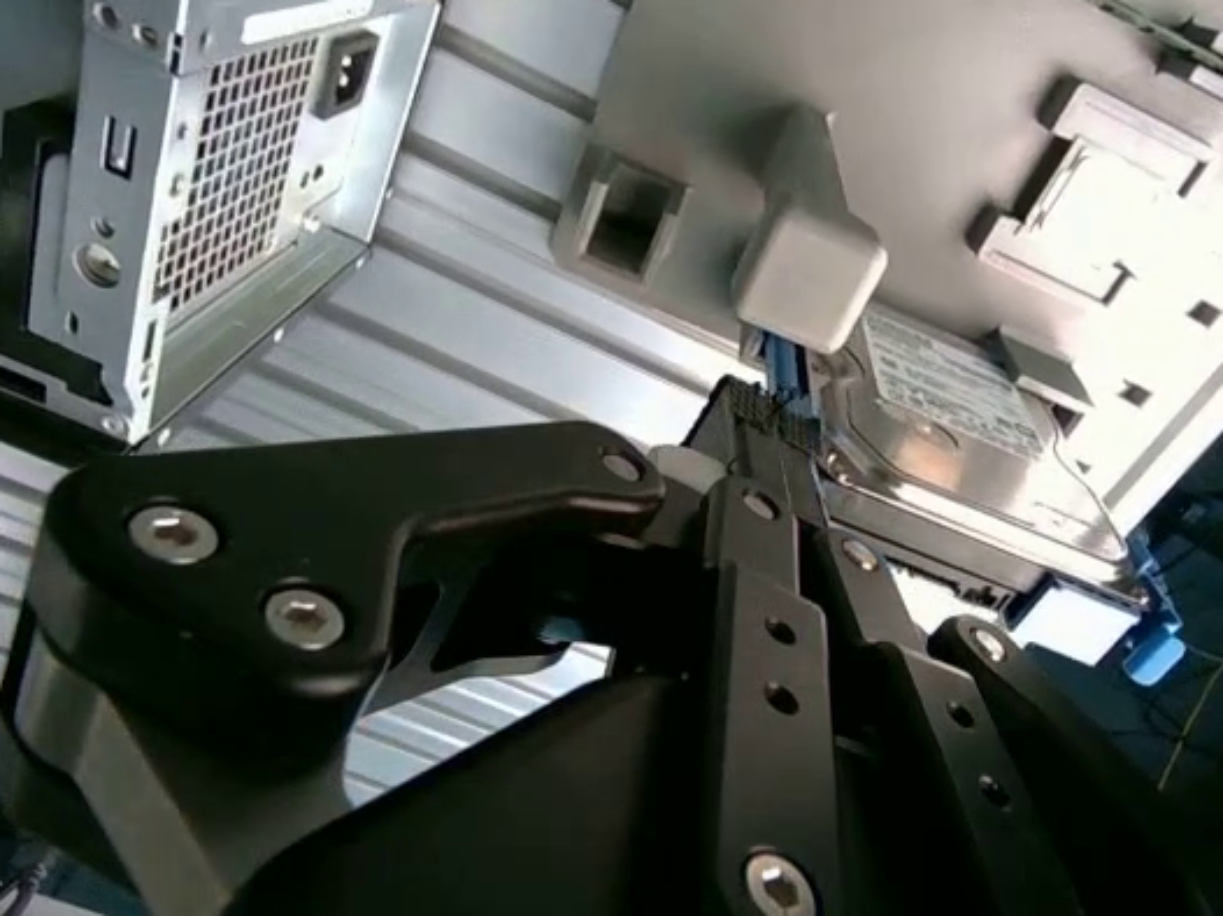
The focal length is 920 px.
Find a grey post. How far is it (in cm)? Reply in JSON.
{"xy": [810, 268], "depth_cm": 20.7}
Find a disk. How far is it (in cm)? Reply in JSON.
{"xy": [980, 431], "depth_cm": 27.5}
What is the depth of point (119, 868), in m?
0.079
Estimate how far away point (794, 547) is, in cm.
12.1
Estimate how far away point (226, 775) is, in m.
0.069
